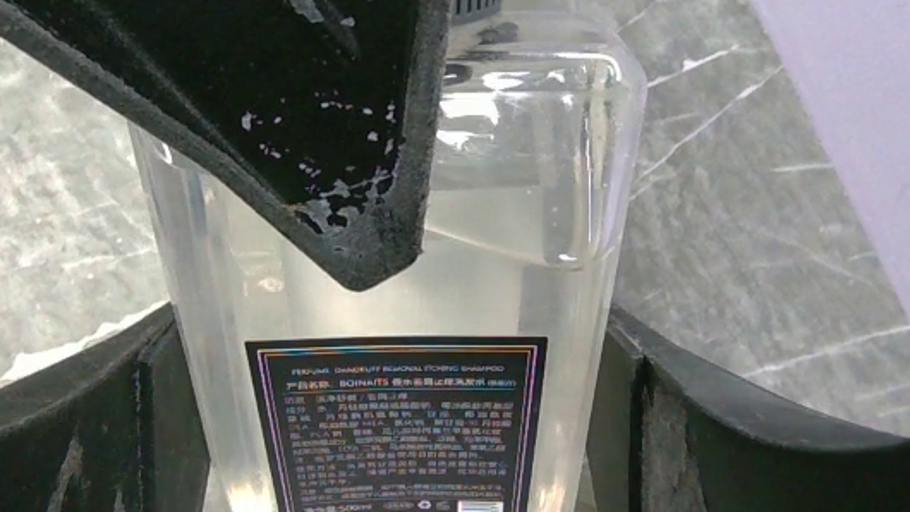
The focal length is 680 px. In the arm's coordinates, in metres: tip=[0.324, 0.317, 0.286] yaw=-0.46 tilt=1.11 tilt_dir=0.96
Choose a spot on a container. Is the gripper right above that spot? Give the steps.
Container: at (397, 423)
Where the gripper would land: (421, 296)
Offset right in the image ~ -0.011 m
Offset up in the image ~ -0.025 m
Image right, in the arm's axes = (cos(yaw), sin(yaw)) = (cos(-0.46), sin(-0.46)) = (0.896, -0.444)
Image up, in the arm's axes = (-sin(yaw), cos(yaw)) = (0.444, 0.896)
Move = offset right * image right + offset up * image up = -0.011 * (0.896, -0.444) + (-0.025) * (0.444, 0.896) = (-0.021, -0.018) m
New position = tip + move = (0.324, 0.317) + (-0.021, -0.018) = (0.303, 0.299) m
Length of the move = sqrt((-0.021)**2 + (-0.018)**2) = 0.028 m
Lined up (within 0.02 m)? 0.028 >= 0.02, so no
